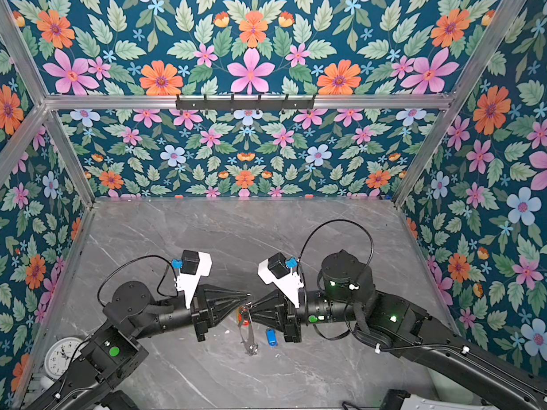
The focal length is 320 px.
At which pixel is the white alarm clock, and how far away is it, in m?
(63, 352), 0.836 m
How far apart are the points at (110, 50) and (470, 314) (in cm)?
122.4
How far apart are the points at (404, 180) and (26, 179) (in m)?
1.24
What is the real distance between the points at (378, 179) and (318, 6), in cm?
65.2
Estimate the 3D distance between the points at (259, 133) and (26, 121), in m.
0.67
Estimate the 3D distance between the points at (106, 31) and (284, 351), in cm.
94.5
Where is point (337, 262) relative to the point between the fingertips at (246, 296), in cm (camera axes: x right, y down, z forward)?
13.9, -7.0, -7.5
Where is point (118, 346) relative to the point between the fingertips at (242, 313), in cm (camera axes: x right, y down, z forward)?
-20.4, 3.2, -8.3
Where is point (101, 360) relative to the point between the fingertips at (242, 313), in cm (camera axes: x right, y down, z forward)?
-22.4, 4.8, -9.9
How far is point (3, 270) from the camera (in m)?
0.83
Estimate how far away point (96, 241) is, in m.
1.11
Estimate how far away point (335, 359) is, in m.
0.86
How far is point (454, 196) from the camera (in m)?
0.98
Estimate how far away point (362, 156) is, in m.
1.13
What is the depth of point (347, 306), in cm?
50.8
